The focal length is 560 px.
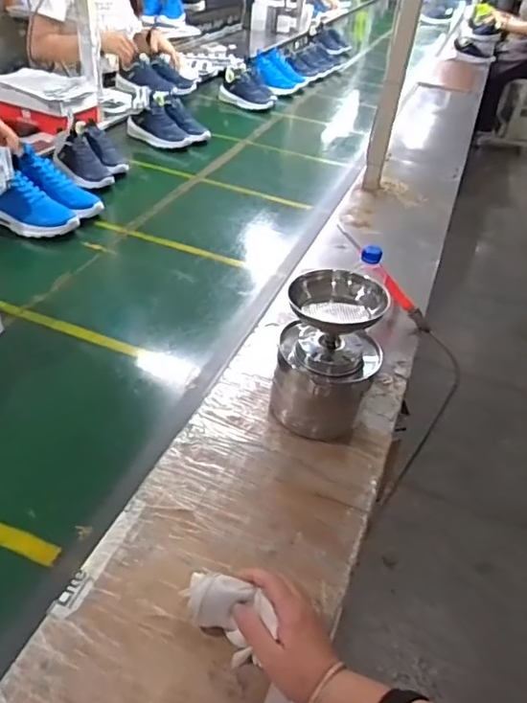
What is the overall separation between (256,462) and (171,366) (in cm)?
24.9

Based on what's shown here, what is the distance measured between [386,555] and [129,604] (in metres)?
1.00

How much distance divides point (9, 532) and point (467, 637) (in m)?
1.13

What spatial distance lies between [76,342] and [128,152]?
1219 millimetres

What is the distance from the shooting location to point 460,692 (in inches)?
47.02

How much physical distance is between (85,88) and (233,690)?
1.67 m

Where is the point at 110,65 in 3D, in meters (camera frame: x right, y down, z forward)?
(-0.577, -1.080, 2.107)

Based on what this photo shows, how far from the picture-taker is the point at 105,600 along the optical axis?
0.57 meters

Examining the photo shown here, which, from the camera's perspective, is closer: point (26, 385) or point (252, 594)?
point (252, 594)

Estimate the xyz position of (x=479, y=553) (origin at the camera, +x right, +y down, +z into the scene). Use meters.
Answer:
(0.584, 0.545, 1.510)

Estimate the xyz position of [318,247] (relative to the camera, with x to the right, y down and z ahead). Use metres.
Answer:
(0.128, -0.241, 1.293)

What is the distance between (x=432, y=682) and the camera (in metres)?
1.19

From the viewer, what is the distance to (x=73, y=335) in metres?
0.93

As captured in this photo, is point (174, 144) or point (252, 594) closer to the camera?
point (252, 594)

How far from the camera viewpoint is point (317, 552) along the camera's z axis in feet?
2.14

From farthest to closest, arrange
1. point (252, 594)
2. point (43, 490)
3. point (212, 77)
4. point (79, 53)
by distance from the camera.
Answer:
point (212, 77) → point (79, 53) → point (43, 490) → point (252, 594)

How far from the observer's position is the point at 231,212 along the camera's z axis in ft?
4.94

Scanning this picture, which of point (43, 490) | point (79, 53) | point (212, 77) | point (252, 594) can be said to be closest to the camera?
point (252, 594)

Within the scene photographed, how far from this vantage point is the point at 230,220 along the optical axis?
1441mm

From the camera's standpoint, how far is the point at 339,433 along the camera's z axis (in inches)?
30.92

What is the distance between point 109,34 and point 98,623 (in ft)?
6.91

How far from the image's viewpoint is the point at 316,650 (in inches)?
19.96

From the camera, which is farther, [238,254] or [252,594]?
[238,254]
